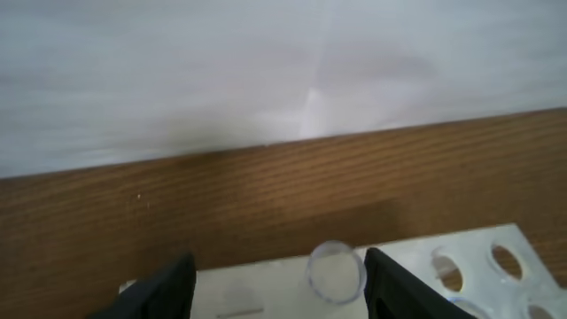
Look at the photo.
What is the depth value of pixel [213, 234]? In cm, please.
Approx. 22.0 cm.
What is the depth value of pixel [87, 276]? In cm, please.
Approx. 19.7 cm.
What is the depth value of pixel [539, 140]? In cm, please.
Approx. 30.6 cm.
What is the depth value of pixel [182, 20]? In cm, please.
Approx. 17.3 cm.
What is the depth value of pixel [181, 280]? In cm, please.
Approx. 8.6 cm.
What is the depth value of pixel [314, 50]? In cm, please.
Approx. 20.9 cm.
